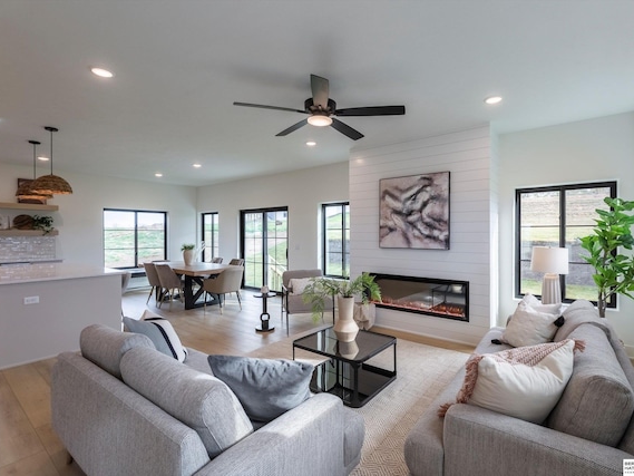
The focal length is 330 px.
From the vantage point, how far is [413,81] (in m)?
2.93

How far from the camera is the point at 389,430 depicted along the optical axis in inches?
94.2

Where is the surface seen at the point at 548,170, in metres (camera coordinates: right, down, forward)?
(2.95, -0.86, 4.05)

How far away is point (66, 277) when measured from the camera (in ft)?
12.8

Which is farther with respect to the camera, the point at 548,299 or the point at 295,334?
the point at 295,334

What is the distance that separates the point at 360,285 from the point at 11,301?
3665mm

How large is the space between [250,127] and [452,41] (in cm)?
266

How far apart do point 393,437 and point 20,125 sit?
5430 millimetres

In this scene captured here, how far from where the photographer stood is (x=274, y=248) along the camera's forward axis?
7848 mm

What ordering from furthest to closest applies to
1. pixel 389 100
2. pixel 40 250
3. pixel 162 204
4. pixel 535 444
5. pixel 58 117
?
pixel 162 204
pixel 40 250
pixel 58 117
pixel 389 100
pixel 535 444

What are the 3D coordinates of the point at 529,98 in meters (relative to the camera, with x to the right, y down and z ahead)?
(2.17, -1.41, 3.25)

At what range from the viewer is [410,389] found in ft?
9.73

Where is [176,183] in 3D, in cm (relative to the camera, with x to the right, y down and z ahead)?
(-369, -144, 887)

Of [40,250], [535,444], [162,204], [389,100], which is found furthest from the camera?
[162,204]

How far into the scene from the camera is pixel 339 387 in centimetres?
297

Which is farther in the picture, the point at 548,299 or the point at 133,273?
the point at 133,273

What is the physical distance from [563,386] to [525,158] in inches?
145

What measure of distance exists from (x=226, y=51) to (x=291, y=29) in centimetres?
59

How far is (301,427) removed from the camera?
141 cm

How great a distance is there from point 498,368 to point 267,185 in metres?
6.82

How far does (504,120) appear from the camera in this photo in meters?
3.88

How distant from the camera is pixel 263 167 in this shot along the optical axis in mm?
6863

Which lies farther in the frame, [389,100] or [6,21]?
[389,100]
